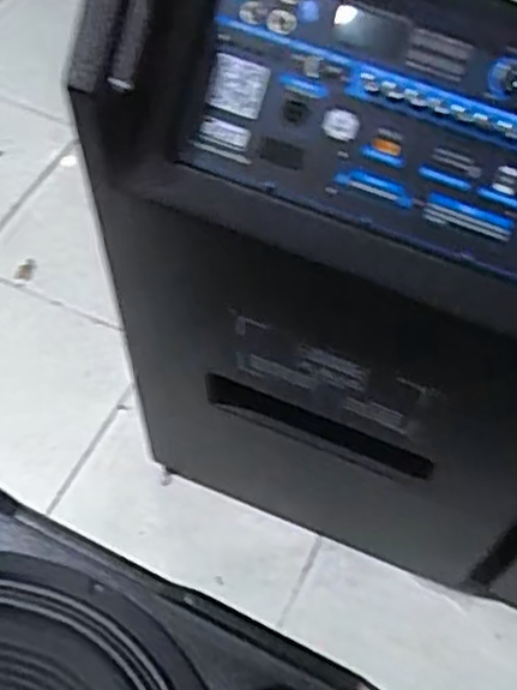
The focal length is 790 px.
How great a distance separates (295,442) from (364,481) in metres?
0.106

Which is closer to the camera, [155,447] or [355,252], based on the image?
[355,252]

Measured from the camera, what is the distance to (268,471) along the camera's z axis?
1.136 metres

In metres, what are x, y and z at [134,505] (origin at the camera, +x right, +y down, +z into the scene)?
(-0.196, 0.258, 1.273)

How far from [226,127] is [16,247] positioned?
2.984 feet

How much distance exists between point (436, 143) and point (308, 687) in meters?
0.458

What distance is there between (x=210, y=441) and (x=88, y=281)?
527 mm

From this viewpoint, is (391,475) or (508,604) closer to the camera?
(391,475)

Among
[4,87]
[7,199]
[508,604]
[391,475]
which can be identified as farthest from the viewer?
[4,87]

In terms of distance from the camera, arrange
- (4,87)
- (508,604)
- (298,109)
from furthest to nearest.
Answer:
(4,87)
(508,604)
(298,109)

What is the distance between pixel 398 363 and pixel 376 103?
0.247 metres

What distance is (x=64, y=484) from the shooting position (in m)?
1.275

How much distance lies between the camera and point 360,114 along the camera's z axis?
67.2 cm

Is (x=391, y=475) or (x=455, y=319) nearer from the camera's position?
(x=455, y=319)

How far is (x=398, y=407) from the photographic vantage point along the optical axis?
0.822 metres

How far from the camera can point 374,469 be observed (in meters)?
0.986

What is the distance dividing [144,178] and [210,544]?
69.8cm

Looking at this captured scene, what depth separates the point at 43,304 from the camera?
58.14 inches

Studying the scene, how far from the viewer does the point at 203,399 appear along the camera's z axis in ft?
3.377

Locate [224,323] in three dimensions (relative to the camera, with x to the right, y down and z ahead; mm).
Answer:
(-35, -22, 841)

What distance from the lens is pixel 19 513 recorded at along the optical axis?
0.717m

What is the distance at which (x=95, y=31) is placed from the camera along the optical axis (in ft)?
2.154

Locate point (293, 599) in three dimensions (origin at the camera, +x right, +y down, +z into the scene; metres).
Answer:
(0.053, 0.383, 1.174)
